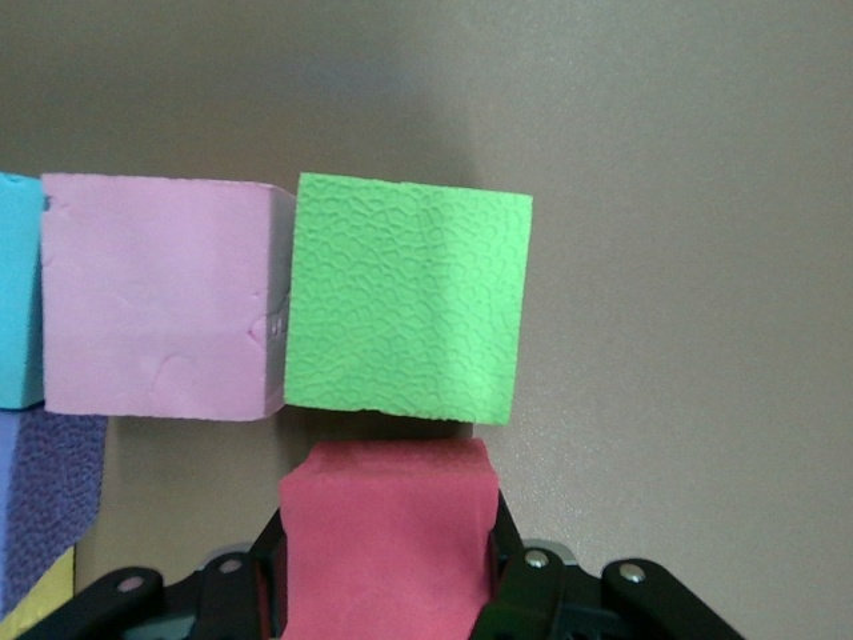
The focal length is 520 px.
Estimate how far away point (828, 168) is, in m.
0.192
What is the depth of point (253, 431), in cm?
19.8
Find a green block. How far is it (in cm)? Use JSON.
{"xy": [407, 300], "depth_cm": 13.6}
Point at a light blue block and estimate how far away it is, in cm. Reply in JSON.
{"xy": [17, 287], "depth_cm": 13.3}
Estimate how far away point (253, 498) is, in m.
0.200
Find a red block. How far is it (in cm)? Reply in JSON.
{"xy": [385, 534], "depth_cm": 13.4}
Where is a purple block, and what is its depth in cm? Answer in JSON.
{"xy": [48, 492], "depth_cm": 15.9}
